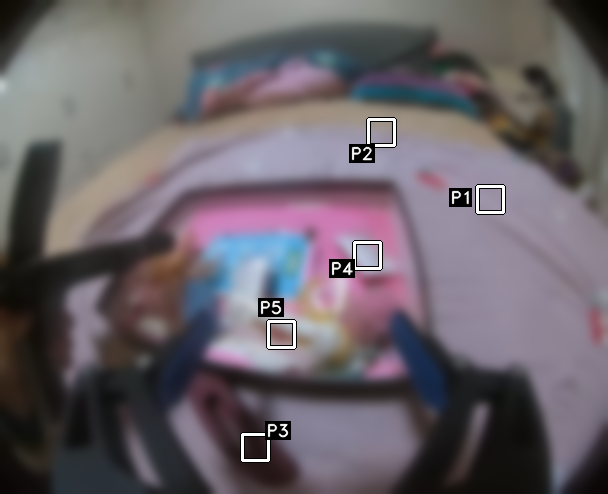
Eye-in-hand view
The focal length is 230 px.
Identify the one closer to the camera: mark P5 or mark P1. mark P5
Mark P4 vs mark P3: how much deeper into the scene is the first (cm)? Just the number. 10.5
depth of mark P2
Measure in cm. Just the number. 49.1
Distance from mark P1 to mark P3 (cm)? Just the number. 40.4
